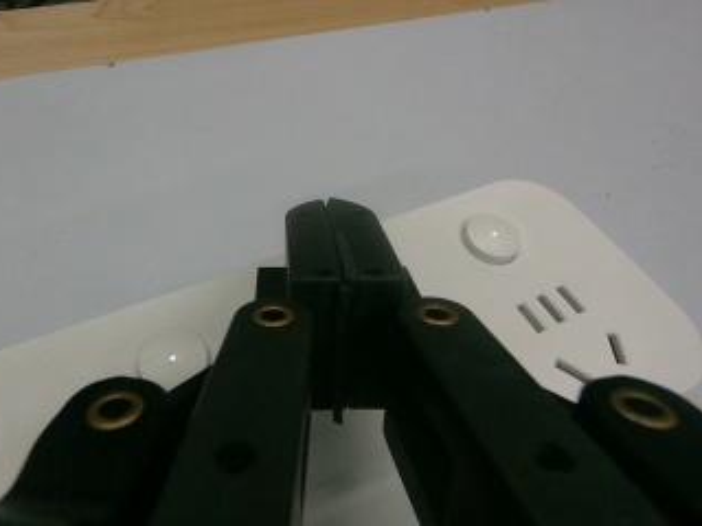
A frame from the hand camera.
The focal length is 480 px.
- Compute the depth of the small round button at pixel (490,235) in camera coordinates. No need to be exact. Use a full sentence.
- Seen from the camera, the small round button at pixel (490,235) lies at a depth of 5 inches.
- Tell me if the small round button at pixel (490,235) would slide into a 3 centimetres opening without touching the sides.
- Yes.
